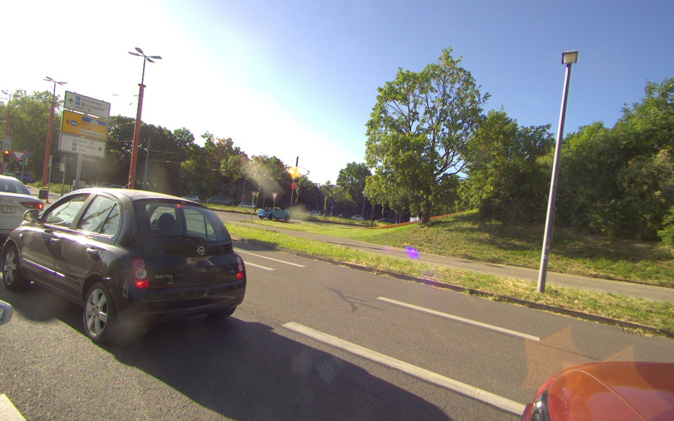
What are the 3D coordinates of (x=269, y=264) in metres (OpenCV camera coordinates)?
(-1.97, 1.23, 9.89)

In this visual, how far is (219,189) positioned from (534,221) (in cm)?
6543

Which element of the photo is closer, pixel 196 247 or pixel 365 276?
pixel 196 247

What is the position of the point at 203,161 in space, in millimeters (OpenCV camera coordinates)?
(-28418, -11749, 72740)

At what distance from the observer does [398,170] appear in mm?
21985

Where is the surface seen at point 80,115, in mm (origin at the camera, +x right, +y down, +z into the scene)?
(-14798, -5792, 19885)

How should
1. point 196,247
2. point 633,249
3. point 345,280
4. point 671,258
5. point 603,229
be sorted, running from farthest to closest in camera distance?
point 603,229, point 633,249, point 671,258, point 345,280, point 196,247

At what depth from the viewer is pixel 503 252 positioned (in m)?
16.9

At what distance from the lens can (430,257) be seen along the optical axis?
16.1 metres

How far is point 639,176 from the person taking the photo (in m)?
16.7

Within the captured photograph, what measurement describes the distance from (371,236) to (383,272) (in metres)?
15.0

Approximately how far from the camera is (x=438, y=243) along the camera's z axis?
19762 mm

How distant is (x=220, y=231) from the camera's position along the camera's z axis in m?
4.35

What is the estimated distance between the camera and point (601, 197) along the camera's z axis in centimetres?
1819

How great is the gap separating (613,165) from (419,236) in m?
11.2

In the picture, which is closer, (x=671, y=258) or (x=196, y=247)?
(x=196, y=247)

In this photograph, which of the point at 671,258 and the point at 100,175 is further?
the point at 100,175

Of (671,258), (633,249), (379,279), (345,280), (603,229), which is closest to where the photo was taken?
(345,280)

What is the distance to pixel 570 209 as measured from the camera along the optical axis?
18.4 metres

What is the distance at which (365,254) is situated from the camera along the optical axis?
14100 millimetres

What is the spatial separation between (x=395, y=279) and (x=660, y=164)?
1553 cm

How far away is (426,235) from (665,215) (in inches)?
442

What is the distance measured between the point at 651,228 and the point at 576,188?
148 inches
